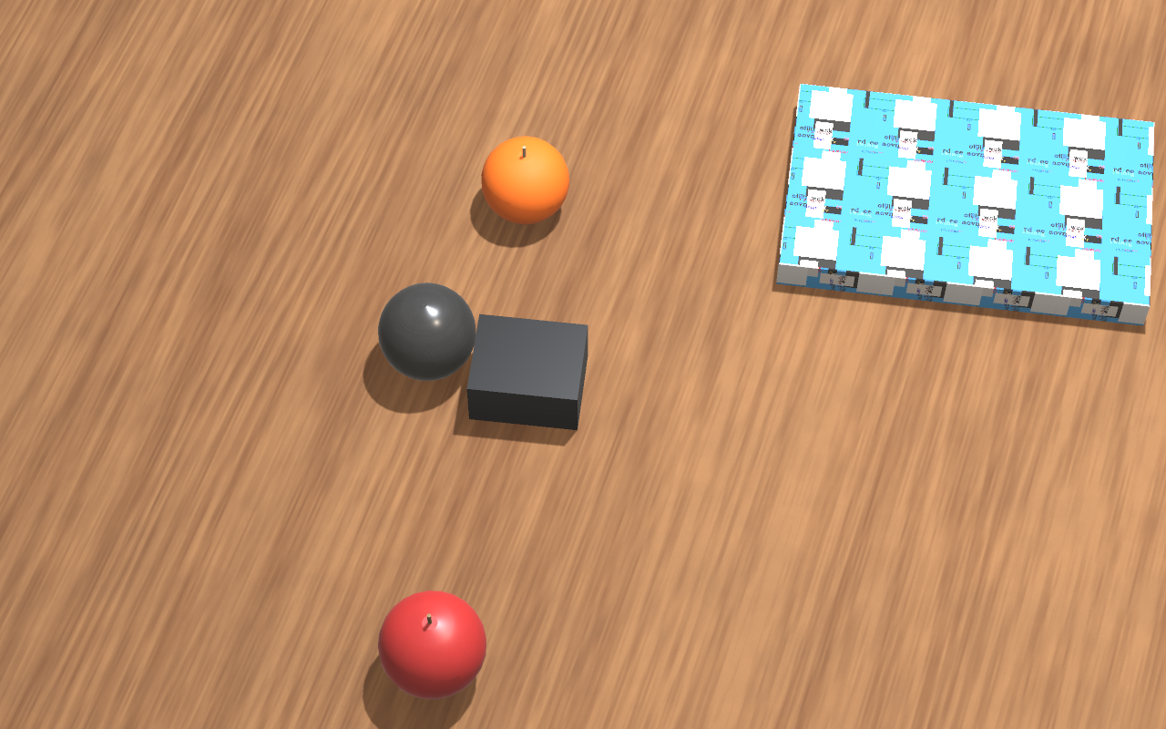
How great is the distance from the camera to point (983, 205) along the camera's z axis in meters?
1.790

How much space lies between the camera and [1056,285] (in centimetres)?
175.4

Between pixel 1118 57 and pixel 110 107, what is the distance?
74.9 cm

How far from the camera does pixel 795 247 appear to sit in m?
1.771

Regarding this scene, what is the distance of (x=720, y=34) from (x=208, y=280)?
0.429m

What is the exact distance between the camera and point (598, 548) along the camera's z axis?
1676 mm

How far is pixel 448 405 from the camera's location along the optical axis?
173.4cm

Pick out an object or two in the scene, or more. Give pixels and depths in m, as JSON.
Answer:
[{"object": "ball", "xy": [426, 332], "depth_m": 1.692}, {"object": "box", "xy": [969, 204], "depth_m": 1.791}]

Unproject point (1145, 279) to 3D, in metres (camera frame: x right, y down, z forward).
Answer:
(0.390, -0.059, 1.757)

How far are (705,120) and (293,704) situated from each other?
0.541 meters

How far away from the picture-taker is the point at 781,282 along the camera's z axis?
5.849ft

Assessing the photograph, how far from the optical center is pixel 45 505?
1693mm

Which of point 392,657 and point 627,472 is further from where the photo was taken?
point 627,472

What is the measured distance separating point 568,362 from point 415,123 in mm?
261

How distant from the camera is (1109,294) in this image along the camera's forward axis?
68.90 inches

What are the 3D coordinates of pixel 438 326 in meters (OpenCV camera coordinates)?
(-0.096, -0.025, 1.694)

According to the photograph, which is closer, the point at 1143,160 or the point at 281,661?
the point at 281,661
